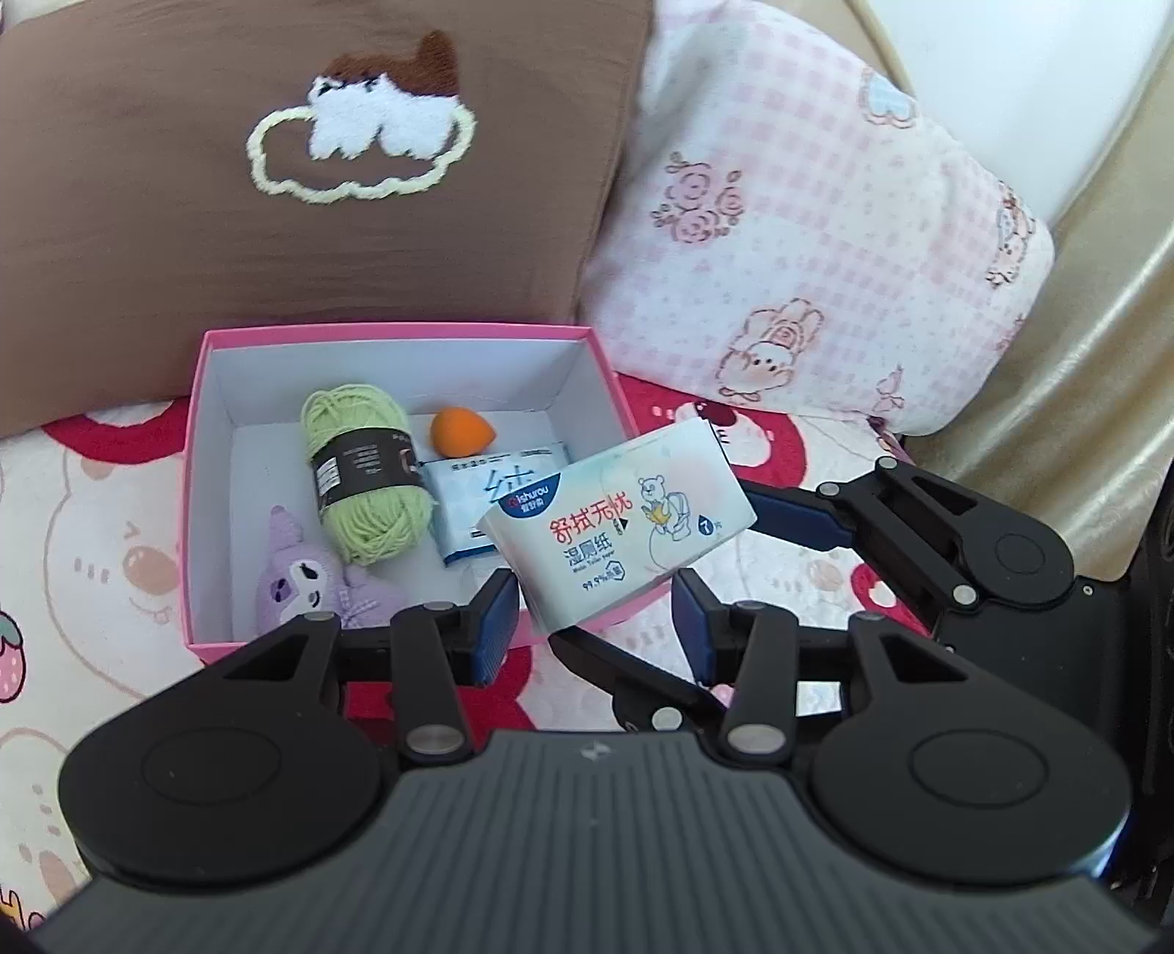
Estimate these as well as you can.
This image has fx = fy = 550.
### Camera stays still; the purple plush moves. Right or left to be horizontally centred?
Right.

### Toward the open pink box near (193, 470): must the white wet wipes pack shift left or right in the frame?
Left.

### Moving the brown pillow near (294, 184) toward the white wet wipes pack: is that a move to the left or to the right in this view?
Right.

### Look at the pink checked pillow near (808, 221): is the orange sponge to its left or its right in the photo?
Left.

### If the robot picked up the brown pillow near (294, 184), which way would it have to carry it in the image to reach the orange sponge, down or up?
Down.

